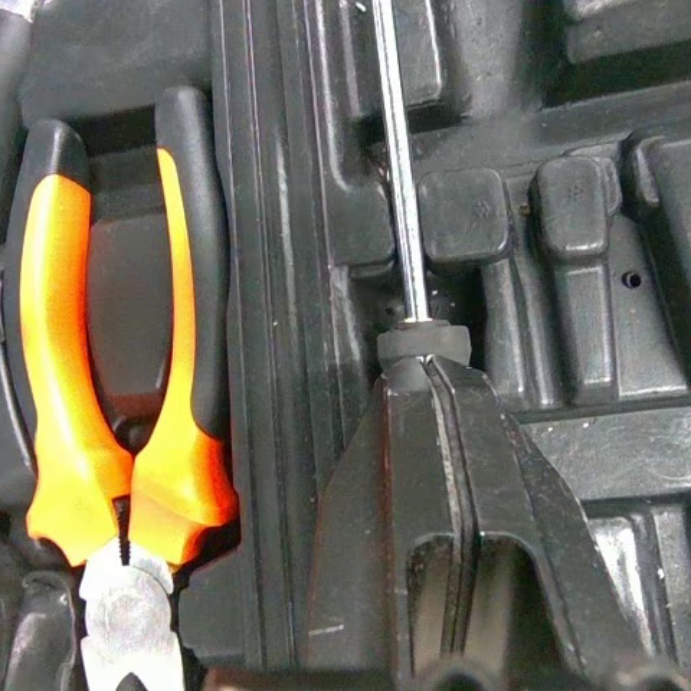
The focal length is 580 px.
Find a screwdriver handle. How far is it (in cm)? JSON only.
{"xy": [183, 495], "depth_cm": 10.9}
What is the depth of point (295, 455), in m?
0.104
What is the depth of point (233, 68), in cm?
12.0
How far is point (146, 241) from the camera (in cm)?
12.4
